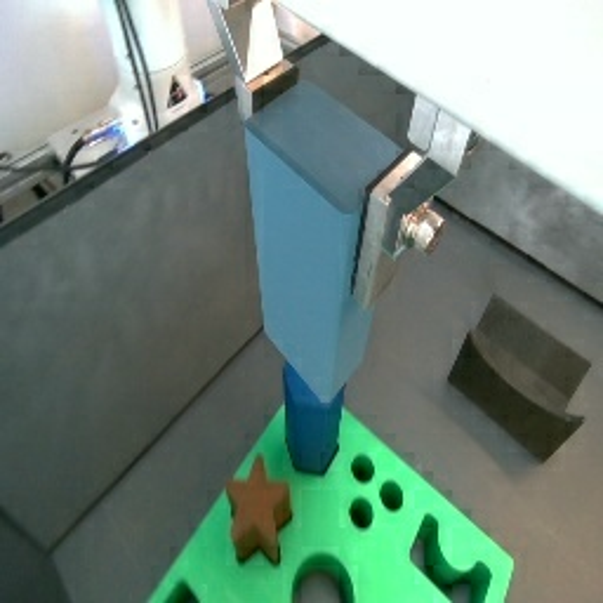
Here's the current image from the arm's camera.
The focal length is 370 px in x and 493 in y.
**Question:** Checking: how far is point (100, 526) from my camera right now?
**Answer:** 37.6 centimeters

**Question:** Camera-to-point (116, 422) range?
**Answer:** 39.6 centimeters

**Question:** What distance is point (328, 175) from the camera at?
**Answer:** 12.0 centimeters

**Question:** How far into the scene is point (375, 248), counting from the camera?
**Answer:** 11.5 centimeters

